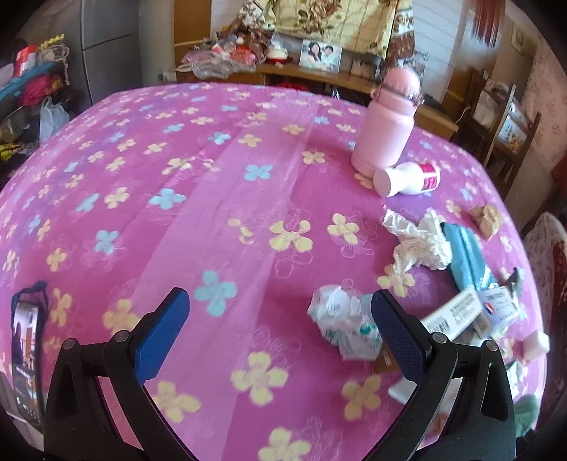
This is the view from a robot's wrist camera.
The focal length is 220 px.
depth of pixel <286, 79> 111.9 cm.
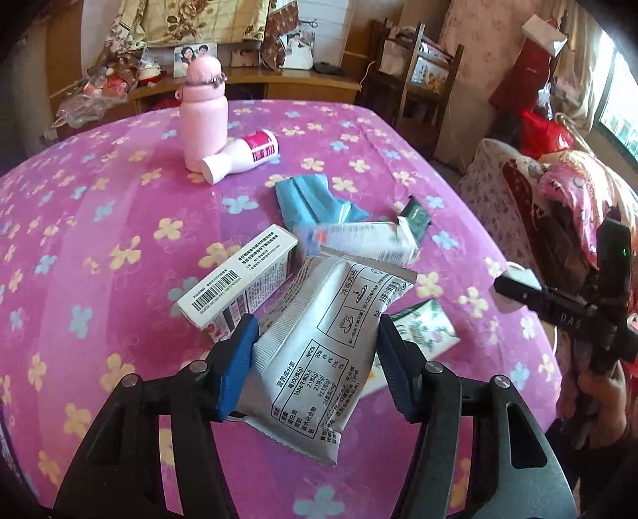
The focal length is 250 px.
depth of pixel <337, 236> 21.6 cm.
